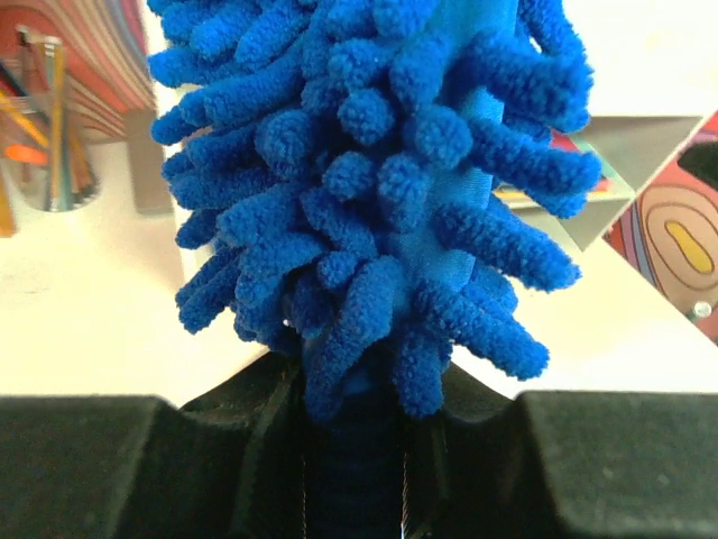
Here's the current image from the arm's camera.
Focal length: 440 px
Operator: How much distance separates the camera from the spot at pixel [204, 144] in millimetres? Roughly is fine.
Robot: It's roughly 89 mm from the lens.
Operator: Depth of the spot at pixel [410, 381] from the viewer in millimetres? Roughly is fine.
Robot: Close to 79 mm.
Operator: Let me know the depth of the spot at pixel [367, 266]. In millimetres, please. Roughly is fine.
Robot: It's about 79 mm away.
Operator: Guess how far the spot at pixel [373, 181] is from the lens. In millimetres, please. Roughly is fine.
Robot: Roughly 74 mm.
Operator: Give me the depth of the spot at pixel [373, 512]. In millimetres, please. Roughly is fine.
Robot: Roughly 93 mm from the viewpoint.
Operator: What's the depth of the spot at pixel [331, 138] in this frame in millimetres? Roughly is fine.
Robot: Roughly 79 mm.
